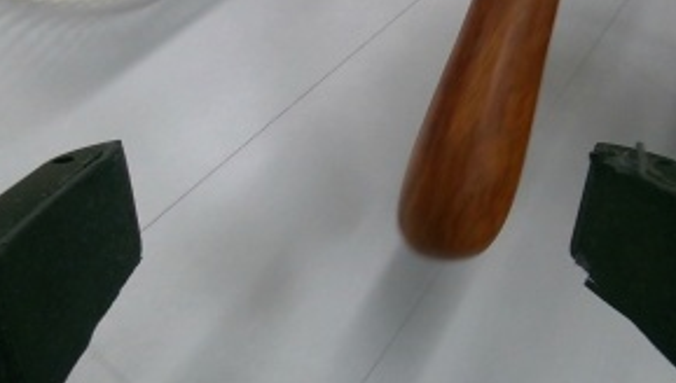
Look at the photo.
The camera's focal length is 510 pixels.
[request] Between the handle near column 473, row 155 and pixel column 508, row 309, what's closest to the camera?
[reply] handle near column 473, row 155
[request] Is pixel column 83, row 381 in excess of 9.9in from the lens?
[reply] no
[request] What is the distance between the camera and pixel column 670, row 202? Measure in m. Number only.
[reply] 0.077
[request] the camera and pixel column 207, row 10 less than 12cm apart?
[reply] no
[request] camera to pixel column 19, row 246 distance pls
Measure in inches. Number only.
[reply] 2.7
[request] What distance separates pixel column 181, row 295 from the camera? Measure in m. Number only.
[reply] 0.169
